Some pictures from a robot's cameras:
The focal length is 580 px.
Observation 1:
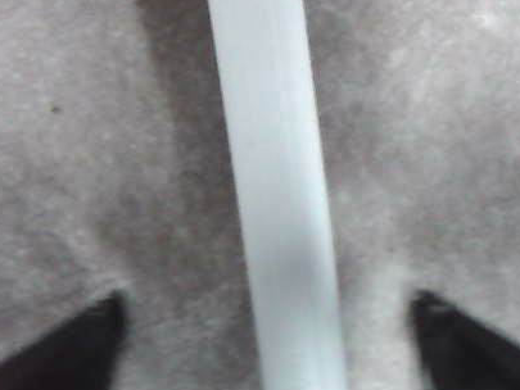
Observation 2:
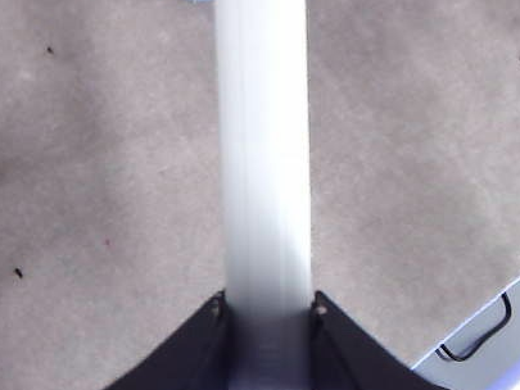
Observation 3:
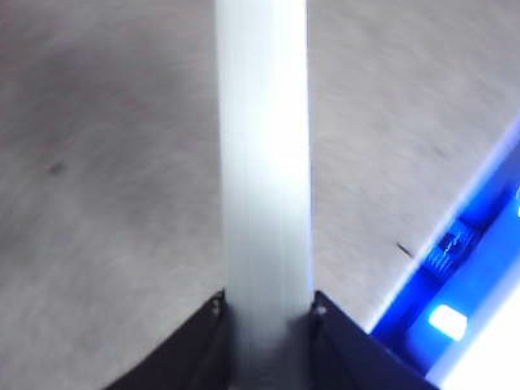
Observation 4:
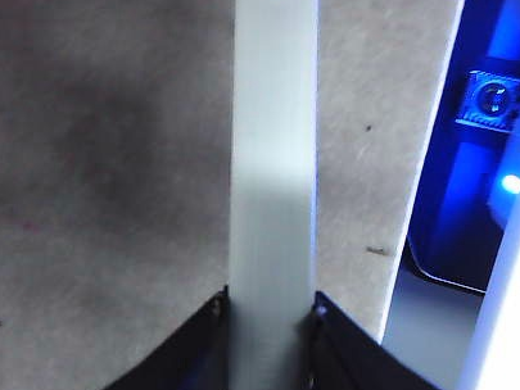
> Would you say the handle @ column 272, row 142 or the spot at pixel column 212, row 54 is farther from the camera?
In this photo, of the handle @ column 272, row 142 and the spot at pixel column 212, row 54, the more distant one is the spot at pixel column 212, row 54.
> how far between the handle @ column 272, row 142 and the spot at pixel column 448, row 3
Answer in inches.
Taking depth into account, the handle @ column 272, row 142 and the spot at pixel column 448, row 3 are 5.0 inches apart.
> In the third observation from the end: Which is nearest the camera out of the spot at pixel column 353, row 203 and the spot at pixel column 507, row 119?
For the spot at pixel column 353, row 203 versus the spot at pixel column 507, row 119, closer to the camera is the spot at pixel column 353, row 203.
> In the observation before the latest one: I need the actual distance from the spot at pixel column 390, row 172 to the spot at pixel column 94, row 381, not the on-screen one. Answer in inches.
The real-world distance between the spot at pixel column 390, row 172 and the spot at pixel column 94, row 381 is approximately 6.3 inches.
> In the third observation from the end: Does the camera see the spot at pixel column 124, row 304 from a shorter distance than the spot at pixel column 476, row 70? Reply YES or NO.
YES.
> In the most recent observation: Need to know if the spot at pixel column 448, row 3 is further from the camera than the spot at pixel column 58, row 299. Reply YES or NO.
NO.
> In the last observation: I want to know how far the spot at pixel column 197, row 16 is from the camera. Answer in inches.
The z-distance from the camera to the spot at pixel column 197, row 16 is 8.7 inches.
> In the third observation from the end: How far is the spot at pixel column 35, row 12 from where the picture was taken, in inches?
The distance from the camera to the spot at pixel column 35, row 12 is 12.7 inches.
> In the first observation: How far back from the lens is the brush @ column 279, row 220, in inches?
Seen from the camera, the brush @ column 279, row 220 lies at a depth of 4.7 inches.
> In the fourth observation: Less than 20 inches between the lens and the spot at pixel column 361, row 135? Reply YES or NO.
YES.
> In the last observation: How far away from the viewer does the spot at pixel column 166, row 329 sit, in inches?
The distance from the camera to the spot at pixel column 166, row 329 comes out to 9.4 inches.
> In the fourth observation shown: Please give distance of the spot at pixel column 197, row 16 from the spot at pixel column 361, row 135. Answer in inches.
The direct distance between the spot at pixel column 197, row 16 and the spot at pixel column 361, row 135 works out to 3.0 inches.
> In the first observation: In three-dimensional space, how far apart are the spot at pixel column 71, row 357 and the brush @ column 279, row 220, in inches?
In the real scene, the spot at pixel column 71, row 357 and the brush @ column 279, row 220 are separated by 1.8 inches, point to point.
